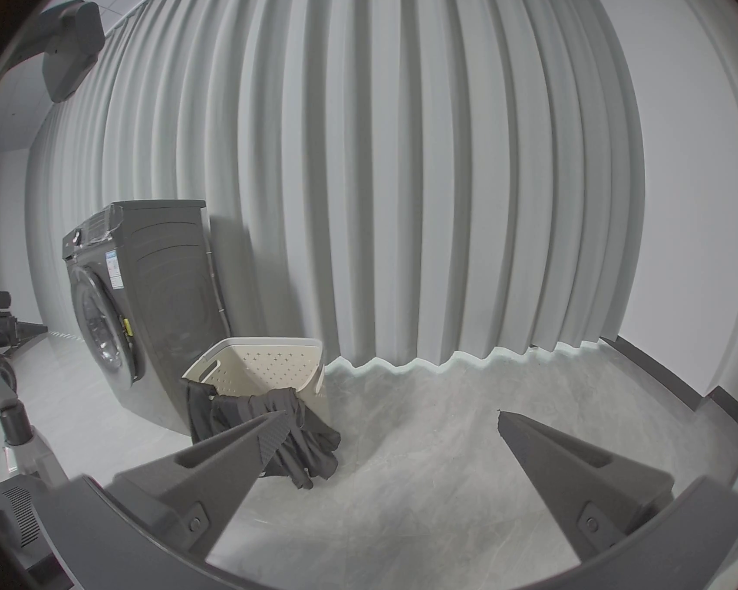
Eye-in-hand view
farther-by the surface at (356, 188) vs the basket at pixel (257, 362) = 12.3 centimeters
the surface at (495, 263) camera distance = 89.6 centimeters
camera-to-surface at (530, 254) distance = 89.1 centimeters
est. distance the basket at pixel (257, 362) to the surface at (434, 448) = 66.8 centimeters
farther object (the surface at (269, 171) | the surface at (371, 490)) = the surface at (269, 171)
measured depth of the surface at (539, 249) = 85.7 centimeters
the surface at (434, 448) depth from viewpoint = 63.7 centimeters
